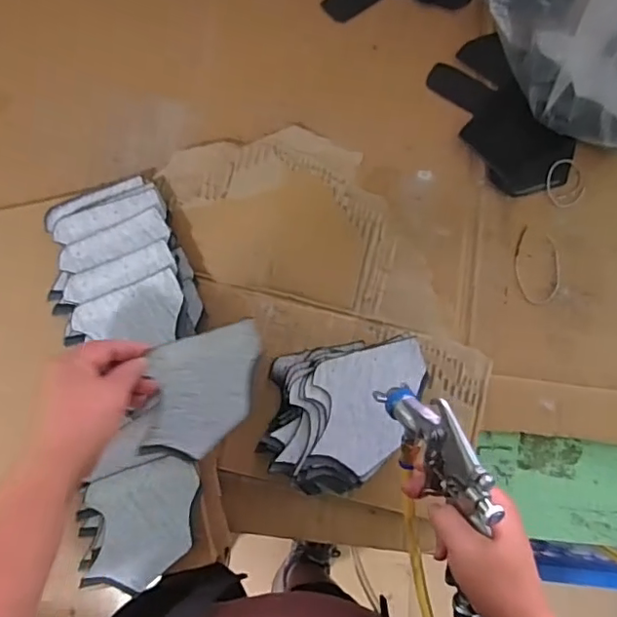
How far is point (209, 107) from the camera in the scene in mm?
618

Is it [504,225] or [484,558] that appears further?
[504,225]

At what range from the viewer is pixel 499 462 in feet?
1.86

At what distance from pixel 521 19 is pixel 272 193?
1.025 ft

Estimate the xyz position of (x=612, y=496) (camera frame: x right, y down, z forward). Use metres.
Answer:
(0.321, 0.198, 0.569)

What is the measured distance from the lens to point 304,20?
2.111ft

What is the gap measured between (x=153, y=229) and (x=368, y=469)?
0.31 metres

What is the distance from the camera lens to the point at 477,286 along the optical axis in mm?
591

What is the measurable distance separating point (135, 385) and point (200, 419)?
0.215ft

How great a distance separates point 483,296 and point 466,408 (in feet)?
0.40

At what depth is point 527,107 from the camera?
622 millimetres

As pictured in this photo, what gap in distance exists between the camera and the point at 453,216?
598 millimetres

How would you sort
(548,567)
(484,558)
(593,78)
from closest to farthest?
(484,558), (593,78), (548,567)

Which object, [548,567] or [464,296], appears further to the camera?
[548,567]

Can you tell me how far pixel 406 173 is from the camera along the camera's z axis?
0.60 meters

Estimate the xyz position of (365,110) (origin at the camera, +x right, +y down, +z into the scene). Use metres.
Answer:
(0.065, -0.217, 0.625)

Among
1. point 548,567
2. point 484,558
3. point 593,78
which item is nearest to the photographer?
point 484,558

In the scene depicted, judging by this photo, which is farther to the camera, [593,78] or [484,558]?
[593,78]

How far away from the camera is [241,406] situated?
0.51 meters

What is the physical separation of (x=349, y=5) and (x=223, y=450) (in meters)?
0.51

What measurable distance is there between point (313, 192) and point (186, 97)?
173mm

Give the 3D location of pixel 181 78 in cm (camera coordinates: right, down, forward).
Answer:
(-13.5, -24.8, 62.2)

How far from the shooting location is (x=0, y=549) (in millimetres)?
361
